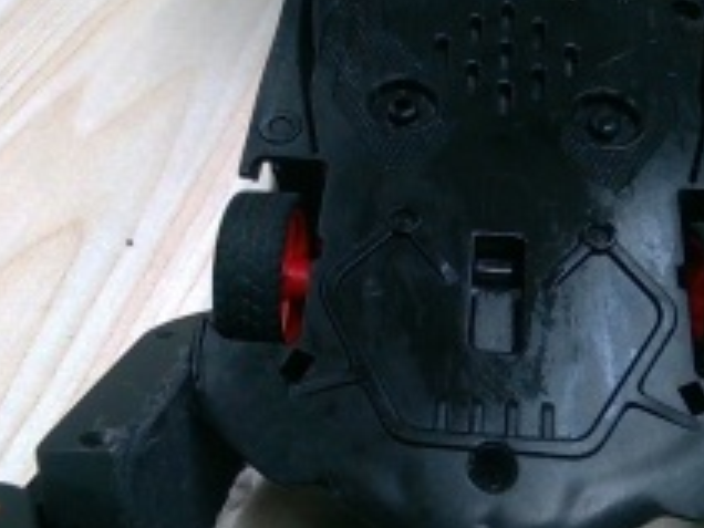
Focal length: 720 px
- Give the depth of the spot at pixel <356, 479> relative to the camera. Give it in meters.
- around 0.069 m
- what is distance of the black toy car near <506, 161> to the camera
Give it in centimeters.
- around 8.3 cm
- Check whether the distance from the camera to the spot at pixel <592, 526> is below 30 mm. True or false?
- false
